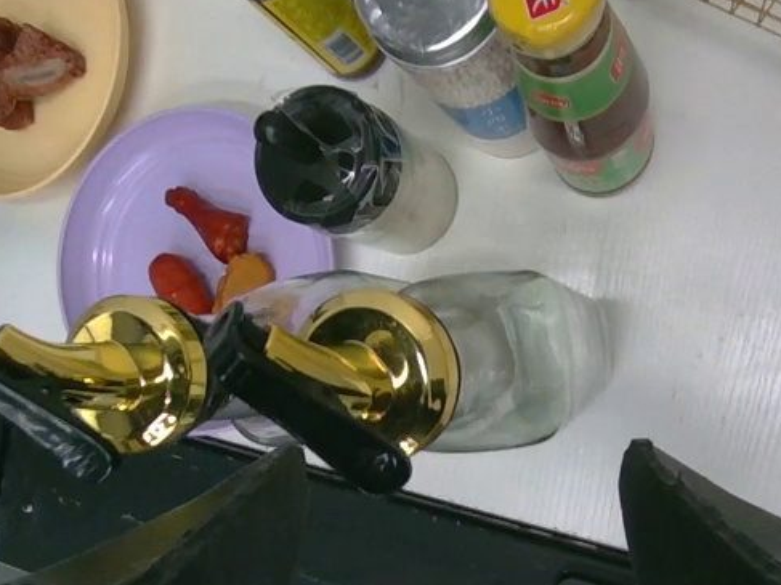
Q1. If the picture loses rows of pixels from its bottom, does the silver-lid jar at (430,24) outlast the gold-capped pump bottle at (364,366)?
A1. yes

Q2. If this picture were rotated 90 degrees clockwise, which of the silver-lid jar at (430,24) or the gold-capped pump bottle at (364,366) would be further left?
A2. the gold-capped pump bottle

